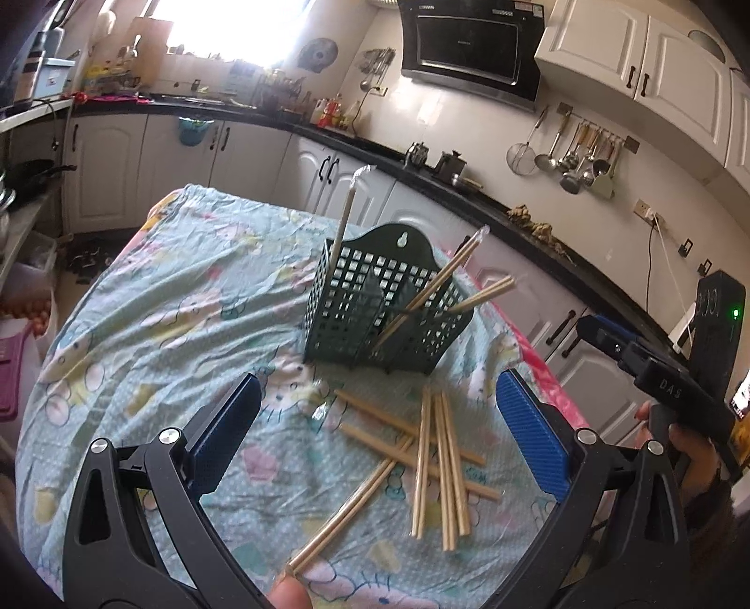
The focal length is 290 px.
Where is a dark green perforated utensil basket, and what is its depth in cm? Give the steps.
Pixel: (384, 267)
Opposite edges: (382, 368), (399, 223)
Span in the image = √((399 - 382)² + (368 - 223)²) = 146 px
Physical span ≈ 17.5 cm
Depth = focal length × physical span / span in the image = 290 × 17.5 / 146 = 34.8 cm
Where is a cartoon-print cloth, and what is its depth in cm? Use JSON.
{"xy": [204, 303], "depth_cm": 31.2}
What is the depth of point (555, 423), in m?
0.07
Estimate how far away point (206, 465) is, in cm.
6.3
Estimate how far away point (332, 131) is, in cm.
129.3
